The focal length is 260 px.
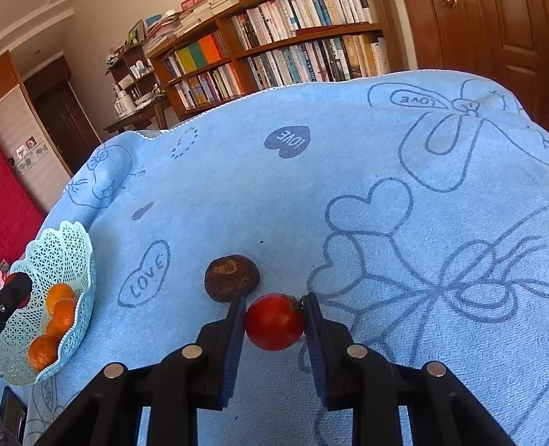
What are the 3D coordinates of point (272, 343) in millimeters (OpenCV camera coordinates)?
(-1, 55, 112)

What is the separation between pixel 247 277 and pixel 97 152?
39.7 centimetres

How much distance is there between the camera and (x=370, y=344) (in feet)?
0.44

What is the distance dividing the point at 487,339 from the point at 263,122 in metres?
0.38

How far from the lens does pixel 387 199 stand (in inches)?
8.03

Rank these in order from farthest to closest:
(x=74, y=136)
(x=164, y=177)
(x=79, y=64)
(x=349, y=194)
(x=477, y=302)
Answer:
(x=74, y=136) > (x=79, y=64) > (x=164, y=177) > (x=349, y=194) > (x=477, y=302)

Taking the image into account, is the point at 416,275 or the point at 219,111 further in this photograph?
the point at 219,111

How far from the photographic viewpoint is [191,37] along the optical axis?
128.8cm

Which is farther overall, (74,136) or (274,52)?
(74,136)

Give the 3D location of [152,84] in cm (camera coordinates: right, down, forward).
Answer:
(-115.0, -132.2, 205.5)

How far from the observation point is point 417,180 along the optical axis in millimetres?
206

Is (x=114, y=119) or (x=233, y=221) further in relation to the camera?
(x=114, y=119)

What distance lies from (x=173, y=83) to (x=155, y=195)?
1755 mm

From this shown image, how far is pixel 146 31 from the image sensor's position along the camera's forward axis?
1.66 meters

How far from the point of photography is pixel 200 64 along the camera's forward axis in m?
1.47

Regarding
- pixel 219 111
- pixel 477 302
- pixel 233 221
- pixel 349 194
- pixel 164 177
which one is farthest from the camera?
pixel 219 111

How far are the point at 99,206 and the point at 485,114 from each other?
0.57 metres

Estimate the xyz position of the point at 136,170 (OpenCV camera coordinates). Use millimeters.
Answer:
(-264, -103, 449)

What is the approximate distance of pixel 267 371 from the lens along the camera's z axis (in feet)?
0.47

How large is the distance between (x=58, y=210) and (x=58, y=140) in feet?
17.25

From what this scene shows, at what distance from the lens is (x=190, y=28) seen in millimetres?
1164

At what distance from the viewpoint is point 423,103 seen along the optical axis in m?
0.30

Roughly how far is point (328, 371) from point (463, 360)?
9.9cm
